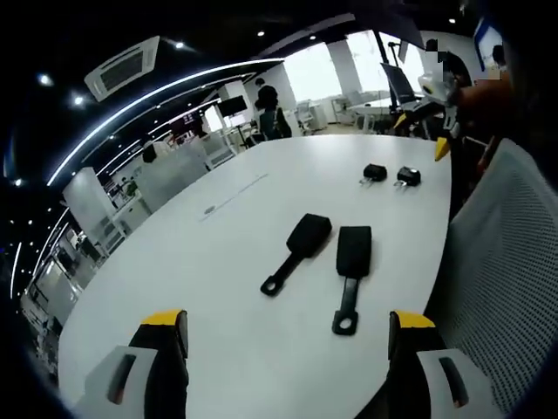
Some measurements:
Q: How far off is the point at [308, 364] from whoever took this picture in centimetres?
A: about 15.8 cm
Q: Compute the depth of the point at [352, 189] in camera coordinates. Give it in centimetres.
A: about 38.2 cm
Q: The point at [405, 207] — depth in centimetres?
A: about 28.5 cm
